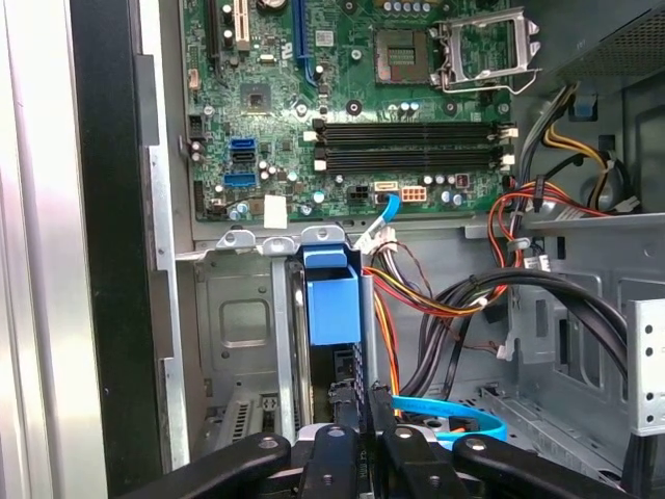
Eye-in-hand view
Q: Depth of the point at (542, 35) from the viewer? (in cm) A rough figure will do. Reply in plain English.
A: The point at (542, 35) is at a depth of 29cm.
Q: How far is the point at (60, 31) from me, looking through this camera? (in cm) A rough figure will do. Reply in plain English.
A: The camera is separated from the point at (60, 31) by 30cm.
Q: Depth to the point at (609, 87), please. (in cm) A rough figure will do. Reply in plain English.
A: The distance from the camera to the point at (609, 87) is 33cm.
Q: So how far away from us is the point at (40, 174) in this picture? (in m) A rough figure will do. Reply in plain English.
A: The depth of the point at (40, 174) is 0.30m.
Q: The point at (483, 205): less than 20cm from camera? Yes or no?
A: no
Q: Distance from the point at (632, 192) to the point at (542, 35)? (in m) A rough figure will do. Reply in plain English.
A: The point at (542, 35) and the point at (632, 192) are 0.15m apart.
